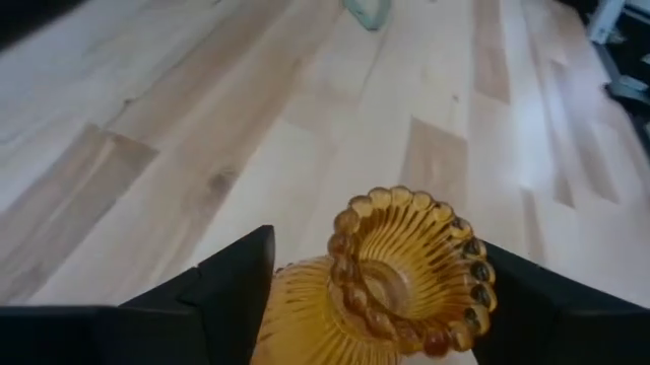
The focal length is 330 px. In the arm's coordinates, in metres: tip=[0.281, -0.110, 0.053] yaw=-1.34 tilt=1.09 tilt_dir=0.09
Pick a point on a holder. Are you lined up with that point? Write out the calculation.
Holder: pixel (391, 284)
Going straight down, the gripper lands at: (357, 243)
Gap right in the picture ≈ 0.005 m
Gap up in the picture ≈ -0.019 m
Picture right, in the arm's axes = (cos(yaw), sin(yaw)) = (cos(-1.34), sin(-1.34)) = (0.229, -0.973)
Picture up, in the arm's axes = (-sin(yaw), cos(yaw)) = (0.973, 0.229)
Move = gap right × picture right + gap up × picture up = 0.005 × (0.229, -0.973) + (-0.019) × (0.973, 0.229) = (-0.017, -0.009) m
New position = tip + move = (0.281, -0.110) + (-0.017, -0.009) = (0.264, -0.119) m
Distance to move = √((-0.017)² + (-0.009)²) = 0.019 m
Lined up (within 0.02 m)? 0.019 < 0.02, so yes
